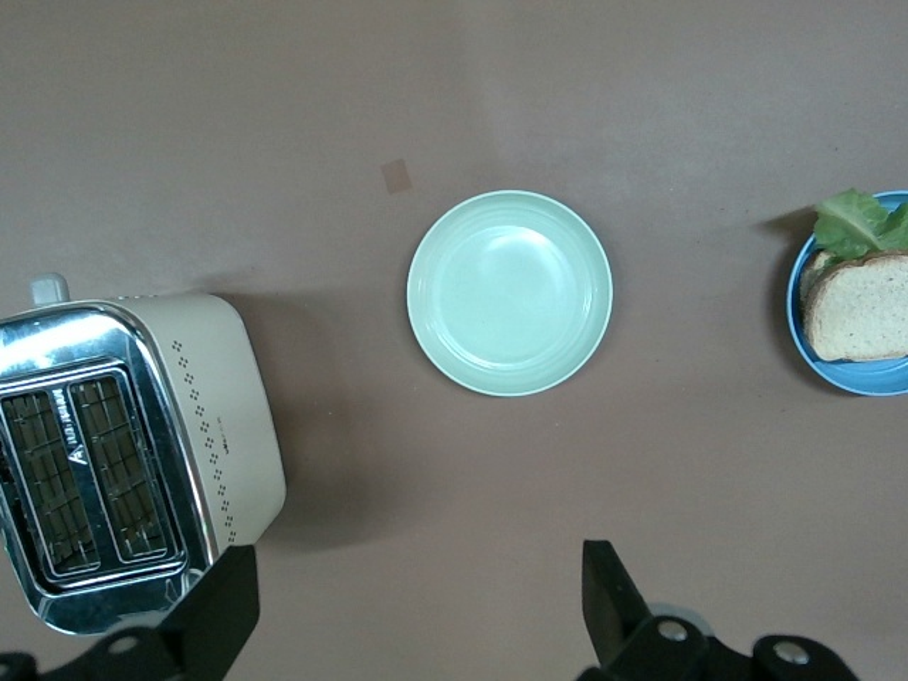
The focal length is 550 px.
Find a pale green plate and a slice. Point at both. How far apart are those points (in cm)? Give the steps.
Pale green plate: pixel (508, 284), depth ~ 54.8 cm
Slice: pixel (856, 311), depth ~ 51.0 cm
Offset in the image plane ~ 32.4 cm
Depth offset = 54.8 - 51.0 = 3.8 cm
Distance = sqrt(offset in the image plane**2 + depth offset**2) = sqrt(32.4**2 + 3.8**2) = 32.6 cm
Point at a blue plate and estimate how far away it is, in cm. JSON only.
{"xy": [884, 376], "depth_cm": 55.3}
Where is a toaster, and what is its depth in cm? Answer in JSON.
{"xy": [95, 521], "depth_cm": 40.4}
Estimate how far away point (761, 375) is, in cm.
56.7
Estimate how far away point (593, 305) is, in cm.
54.4
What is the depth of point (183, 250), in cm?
55.4
